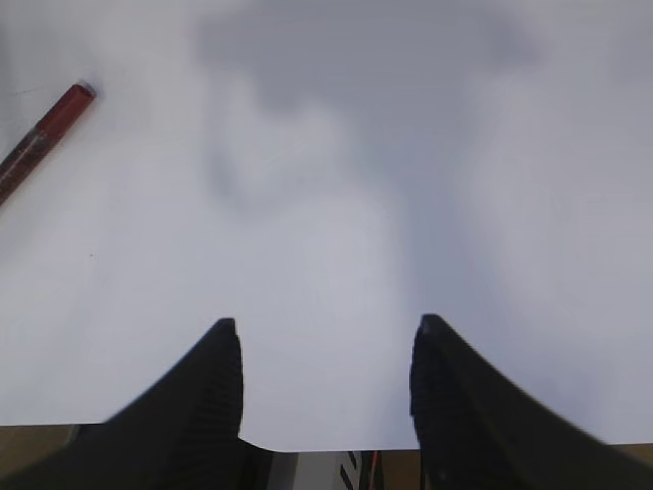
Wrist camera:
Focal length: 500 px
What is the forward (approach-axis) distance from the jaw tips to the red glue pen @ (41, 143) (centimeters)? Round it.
roughly 18 centimeters
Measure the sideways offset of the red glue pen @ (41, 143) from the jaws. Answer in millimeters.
left 152 millimeters
